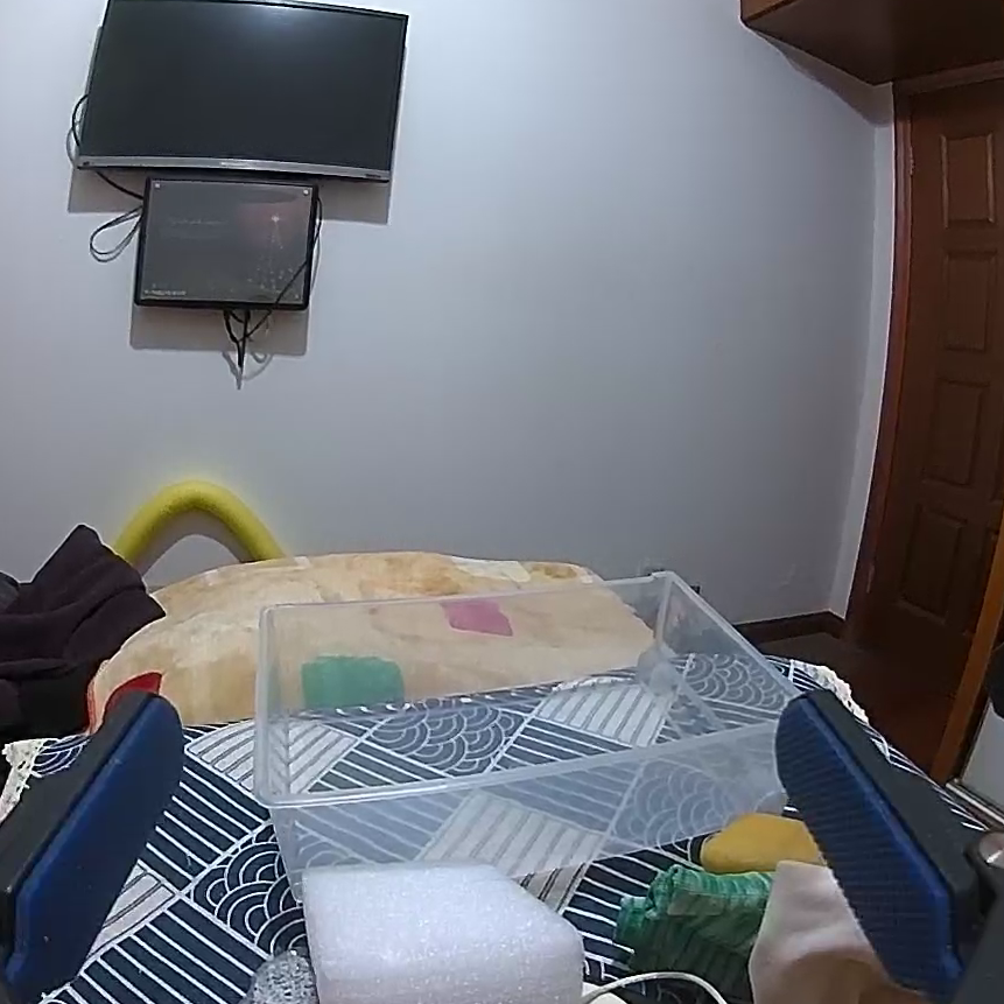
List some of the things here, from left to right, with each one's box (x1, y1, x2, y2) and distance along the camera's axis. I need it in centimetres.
small black monitor: [134, 177, 317, 310]; 140.3 cm
clear plastic bin: [255, 573, 795, 885]; 40.5 cm
yellow sponge: [700, 813, 827, 873]; 27.7 cm

